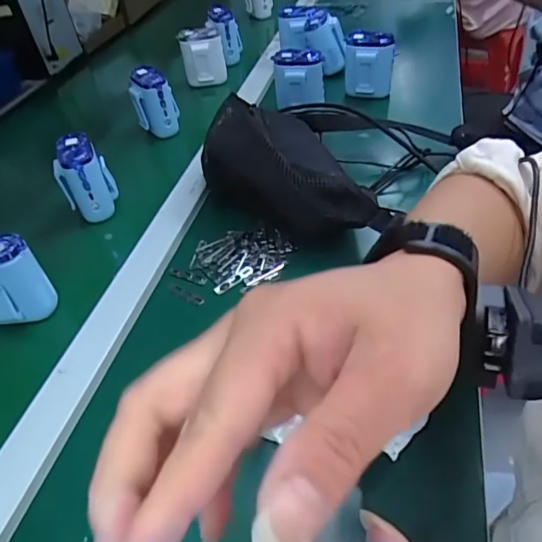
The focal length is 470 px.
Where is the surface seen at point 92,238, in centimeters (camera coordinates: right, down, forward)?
(-21.4, -4.0, 56.7)

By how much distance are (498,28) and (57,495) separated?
182.9 centimetres

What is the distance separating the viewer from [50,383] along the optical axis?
395mm

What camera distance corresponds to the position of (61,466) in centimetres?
33.6

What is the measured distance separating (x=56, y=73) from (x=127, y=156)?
0.201 m

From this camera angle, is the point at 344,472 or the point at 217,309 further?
the point at 217,309

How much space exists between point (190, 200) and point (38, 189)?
0.497m

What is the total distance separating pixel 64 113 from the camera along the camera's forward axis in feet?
3.117

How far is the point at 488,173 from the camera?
29.6cm

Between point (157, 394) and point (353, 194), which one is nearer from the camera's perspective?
point (157, 394)

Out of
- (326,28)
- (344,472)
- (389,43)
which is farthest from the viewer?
(326,28)

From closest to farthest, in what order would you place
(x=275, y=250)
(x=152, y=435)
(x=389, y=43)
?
1. (x=152, y=435)
2. (x=275, y=250)
3. (x=389, y=43)

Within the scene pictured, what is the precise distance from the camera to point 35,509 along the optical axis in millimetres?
312

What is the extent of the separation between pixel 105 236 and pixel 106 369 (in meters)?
0.225

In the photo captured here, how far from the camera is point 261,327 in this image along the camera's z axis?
14.2 centimetres

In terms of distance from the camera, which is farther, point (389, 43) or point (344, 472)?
point (389, 43)

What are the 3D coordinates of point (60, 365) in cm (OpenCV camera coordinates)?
(-18.0, 8.1, 40.4)

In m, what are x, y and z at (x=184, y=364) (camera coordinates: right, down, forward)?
(-0.030, 0.032, 0.162)

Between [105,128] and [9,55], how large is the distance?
23.7 cm

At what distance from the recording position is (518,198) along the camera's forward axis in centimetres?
28.7

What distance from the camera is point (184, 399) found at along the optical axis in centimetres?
15.7

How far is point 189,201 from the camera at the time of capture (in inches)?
21.95

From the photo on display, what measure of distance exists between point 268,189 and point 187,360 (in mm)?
334
